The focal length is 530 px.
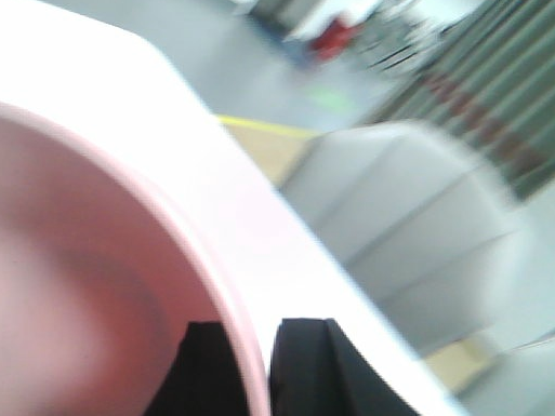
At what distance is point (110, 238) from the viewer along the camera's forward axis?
0.447 feet

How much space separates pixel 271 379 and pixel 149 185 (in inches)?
1.68

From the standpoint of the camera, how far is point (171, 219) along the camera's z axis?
96 millimetres

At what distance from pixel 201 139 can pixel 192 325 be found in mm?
612

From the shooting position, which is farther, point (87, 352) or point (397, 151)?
point (397, 151)

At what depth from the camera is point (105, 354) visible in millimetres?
144

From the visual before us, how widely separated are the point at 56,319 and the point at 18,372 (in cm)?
2.0

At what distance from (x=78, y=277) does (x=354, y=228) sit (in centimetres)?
103.3

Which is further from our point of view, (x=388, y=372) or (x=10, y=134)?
(x=388, y=372)

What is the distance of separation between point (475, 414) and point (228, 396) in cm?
98.7

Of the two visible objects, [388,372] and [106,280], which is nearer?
[106,280]

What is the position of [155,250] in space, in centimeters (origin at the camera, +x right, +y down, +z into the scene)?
(-3.0, 1.1, 13.1)

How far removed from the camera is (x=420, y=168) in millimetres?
1122

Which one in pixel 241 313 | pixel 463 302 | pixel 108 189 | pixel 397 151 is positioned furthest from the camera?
pixel 397 151

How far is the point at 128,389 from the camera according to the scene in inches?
5.66

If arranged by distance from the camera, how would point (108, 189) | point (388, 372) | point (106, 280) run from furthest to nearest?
point (388, 372) > point (106, 280) > point (108, 189)

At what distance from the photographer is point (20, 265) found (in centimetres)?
14.2

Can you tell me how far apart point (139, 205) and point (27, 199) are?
38 millimetres

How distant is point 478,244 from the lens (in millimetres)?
1051

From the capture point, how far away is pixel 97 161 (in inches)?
3.98

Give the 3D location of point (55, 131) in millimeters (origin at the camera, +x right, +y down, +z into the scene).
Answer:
(-42, -15, 100)

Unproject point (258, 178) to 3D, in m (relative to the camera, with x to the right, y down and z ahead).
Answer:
(-0.027, -0.041, 0.743)

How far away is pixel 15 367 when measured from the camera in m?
0.15
